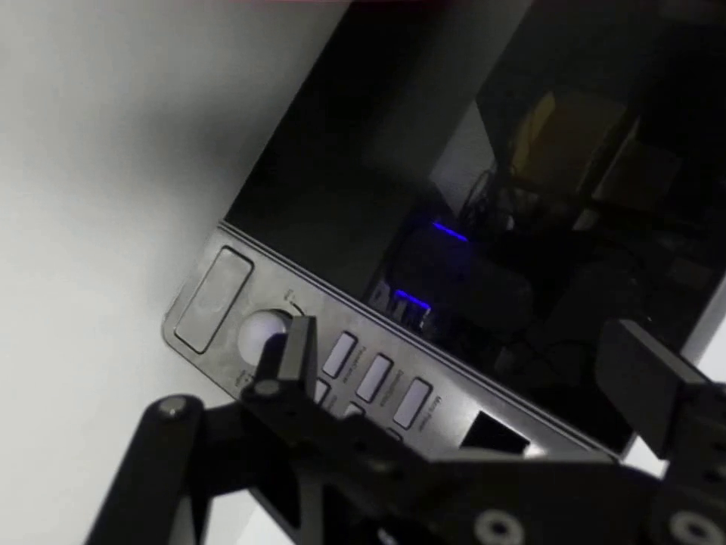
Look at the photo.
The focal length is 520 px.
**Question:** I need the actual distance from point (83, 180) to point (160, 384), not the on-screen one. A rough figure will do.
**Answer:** 161 mm

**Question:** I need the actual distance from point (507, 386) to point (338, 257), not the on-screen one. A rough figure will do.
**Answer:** 104 mm

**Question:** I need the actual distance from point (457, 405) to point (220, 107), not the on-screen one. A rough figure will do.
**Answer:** 197 mm

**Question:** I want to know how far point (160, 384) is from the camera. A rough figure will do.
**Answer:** 347 mm

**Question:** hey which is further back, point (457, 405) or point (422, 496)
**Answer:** point (457, 405)

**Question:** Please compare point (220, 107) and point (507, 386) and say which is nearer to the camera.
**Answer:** point (507, 386)

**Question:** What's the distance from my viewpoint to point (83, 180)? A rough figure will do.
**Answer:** 238 mm

